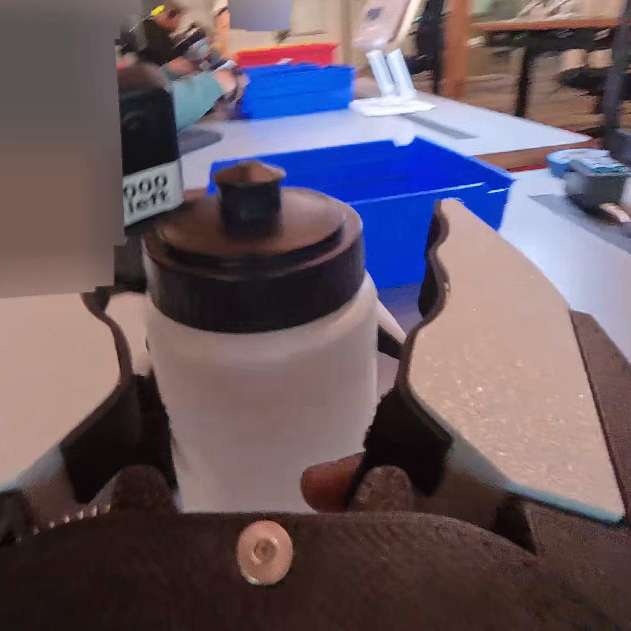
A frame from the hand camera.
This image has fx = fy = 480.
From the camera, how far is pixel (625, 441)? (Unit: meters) Approximately 0.075 m
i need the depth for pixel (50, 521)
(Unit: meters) Approximately 0.067 m
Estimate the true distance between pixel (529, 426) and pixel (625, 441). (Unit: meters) Approximately 0.012 m
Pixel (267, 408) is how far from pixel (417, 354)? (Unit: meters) Approximately 0.061 m
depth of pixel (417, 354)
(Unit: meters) Approximately 0.083 m
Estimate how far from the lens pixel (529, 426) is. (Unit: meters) Approximately 0.075 m
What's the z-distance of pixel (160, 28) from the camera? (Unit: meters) Approximately 1.003 m
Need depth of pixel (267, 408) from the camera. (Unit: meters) Approximately 0.133 m
